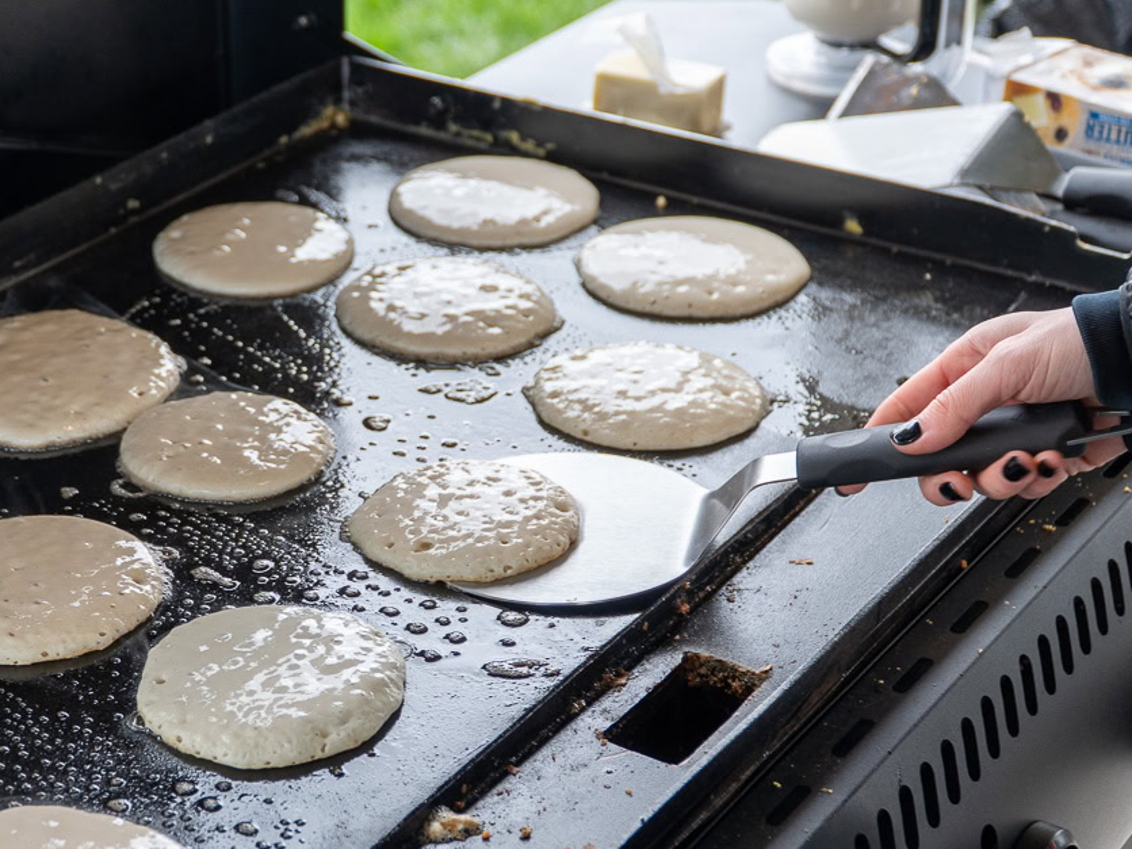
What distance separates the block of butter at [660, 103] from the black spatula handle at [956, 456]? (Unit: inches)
Somewhere around 21.6 in.

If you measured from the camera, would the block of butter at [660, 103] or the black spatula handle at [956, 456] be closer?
The black spatula handle is closer.

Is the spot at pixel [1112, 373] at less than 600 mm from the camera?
No.

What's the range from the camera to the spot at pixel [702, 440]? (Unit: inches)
I'd estimate 46.7 in.

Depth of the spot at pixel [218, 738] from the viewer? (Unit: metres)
1.003 m, roughly.

